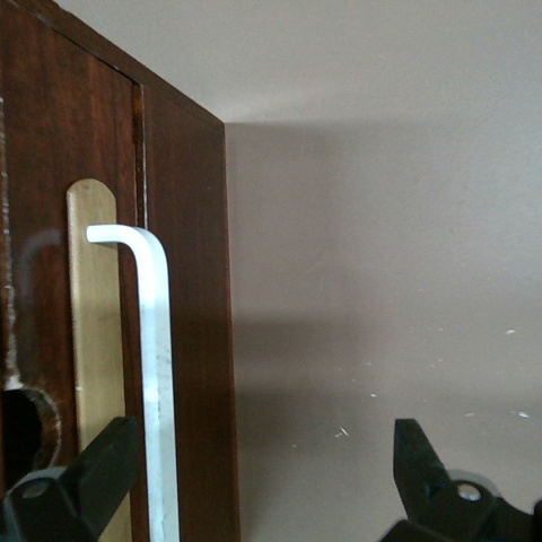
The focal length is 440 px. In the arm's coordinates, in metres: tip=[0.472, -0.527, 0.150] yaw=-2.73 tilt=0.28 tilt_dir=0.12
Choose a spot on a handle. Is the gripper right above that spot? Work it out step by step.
Handle: at (158, 339)
Going straight down, the gripper lands at: (338, 359)
Gap right in the image ~ -0.046 m
Gap up in the image ~ 0.037 m
Image right, in the arm's axes = (cos(yaw), sin(yaw)) = (cos(-2.73), sin(-2.73)) = (-0.916, -0.400)
Image up, in the arm's axes = (-sin(yaw), cos(yaw)) = (0.400, -0.916)
Move = gap right * image right + gap up * image up = -0.046 * (-0.916, -0.400) + 0.037 * (0.400, -0.916) = (0.057, -0.015) m
New position = tip + move = (0.472, -0.527) + (0.057, -0.015) = (0.529, -0.542) m
Distance to move = sqrt(0.057**2 + (-0.015)**2) = 0.059 m
Lined up (within 0.02 m)? 0.059 >= 0.02, so no
